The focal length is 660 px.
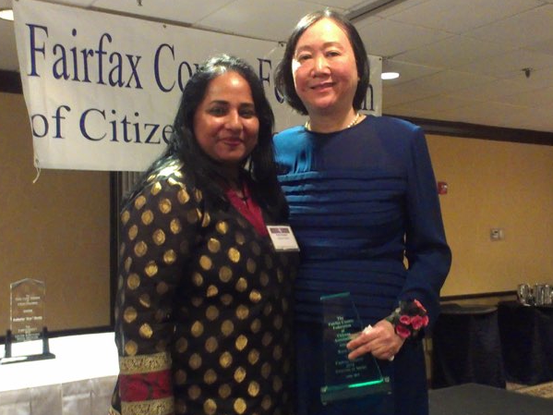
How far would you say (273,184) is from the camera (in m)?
1.41

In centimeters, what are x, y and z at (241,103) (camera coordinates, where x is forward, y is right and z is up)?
(132, -7, 21)

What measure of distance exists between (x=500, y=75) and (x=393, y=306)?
3408 millimetres

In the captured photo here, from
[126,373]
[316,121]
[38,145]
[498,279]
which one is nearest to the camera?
[126,373]

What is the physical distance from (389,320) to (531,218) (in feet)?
20.2

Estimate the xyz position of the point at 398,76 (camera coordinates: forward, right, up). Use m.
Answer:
(4.26, 0.78, 0.84)

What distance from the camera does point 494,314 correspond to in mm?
5358

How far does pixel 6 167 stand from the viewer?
4025mm

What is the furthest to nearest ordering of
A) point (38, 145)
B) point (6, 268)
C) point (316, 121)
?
1. point (6, 268)
2. point (38, 145)
3. point (316, 121)

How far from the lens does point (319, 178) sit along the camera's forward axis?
136 cm

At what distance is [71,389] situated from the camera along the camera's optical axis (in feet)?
5.99

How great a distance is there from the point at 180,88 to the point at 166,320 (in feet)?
5.56

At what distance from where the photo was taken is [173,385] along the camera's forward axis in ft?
4.08

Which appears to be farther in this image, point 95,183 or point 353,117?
point 95,183

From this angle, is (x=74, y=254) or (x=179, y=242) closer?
(x=179, y=242)

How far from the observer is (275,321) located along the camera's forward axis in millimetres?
1301

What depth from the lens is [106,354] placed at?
85.6 inches

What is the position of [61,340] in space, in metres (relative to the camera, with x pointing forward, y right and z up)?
(2.43, -0.80, -0.49)

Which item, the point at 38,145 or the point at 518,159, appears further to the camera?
the point at 518,159

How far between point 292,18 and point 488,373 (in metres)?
3.46

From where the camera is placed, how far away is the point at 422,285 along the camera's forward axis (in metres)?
1.29

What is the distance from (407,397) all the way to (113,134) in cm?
168

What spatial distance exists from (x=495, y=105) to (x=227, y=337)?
15.3ft
